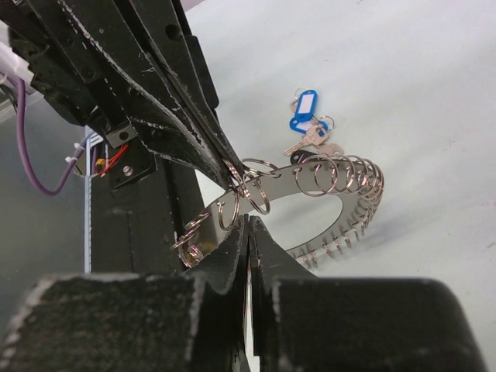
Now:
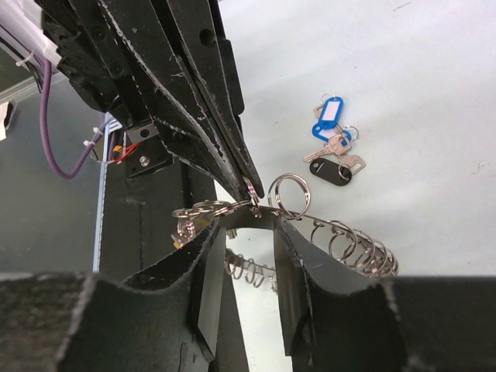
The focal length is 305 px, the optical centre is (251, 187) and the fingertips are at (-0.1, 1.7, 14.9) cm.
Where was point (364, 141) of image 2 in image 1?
[340, 129]
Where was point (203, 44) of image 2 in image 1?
[170, 39]
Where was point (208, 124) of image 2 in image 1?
[183, 114]
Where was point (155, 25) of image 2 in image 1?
[121, 25]
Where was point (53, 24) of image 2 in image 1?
[21, 40]
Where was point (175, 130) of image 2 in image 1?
[153, 127]
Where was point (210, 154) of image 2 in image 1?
[189, 144]
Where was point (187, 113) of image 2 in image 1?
[161, 105]
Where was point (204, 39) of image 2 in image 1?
[171, 35]
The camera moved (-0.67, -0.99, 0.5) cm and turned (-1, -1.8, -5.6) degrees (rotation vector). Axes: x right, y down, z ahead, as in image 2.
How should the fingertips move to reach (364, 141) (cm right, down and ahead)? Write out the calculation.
In image 1: (340, 129)
Lens distortion: small
With the camera's turn undone = (340, 129) rotated by (1, 1.8, 5.6) degrees = (356, 132)
Shift in y = 132 − 141 = -9 px, too small to triangulate
Depth ≈ 33.0 cm
Right of the camera = (x − centre x) × depth ÷ focal length = (364 − 251) × 33.0 ÷ 305 = 12.2 cm
Down from the camera = (y − centre y) × depth ÷ focal length = (141 − 187) × 33.0 ÷ 305 = -5.0 cm
From the fingertips = (right, down, depth) − fingertips = (12.2, -5.0, 33.0) − (-0.1, 1.7, 14.9) = (12.3, -6.7, 18.1) cm
Between the fingers? no
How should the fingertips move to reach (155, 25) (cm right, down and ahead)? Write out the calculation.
In image 1: (121, 25)
Lens distortion: small
With the camera's turn undone = (121, 25) rotated by (1, 1.8, 5.6) degrees = (148, 9)
Shift in y = 9 − 25 = -16 px
Pixels from centre = 9 − 187 = -178 px
Depth = (focal length × move down − pixels from centre × move ahead) ÷ shift = (305 × (-0.99) − (-178) × 0.5) ÷ (-16) = (-301.95 − (-89)) ÷ (-16) = -212.95 ÷ (-16) = 13.3 cm
Right of the camera ≈ -4.3 cm
Down from the camera ≈ -7.2 cm
From the fingertips = (right, down, depth) − fingertips = (-4.3, -7.2, 13.3) − (-0.1, 1.7, 14.9) = (-4.2, -8.9, -1.6) cm
Between the fingers? no
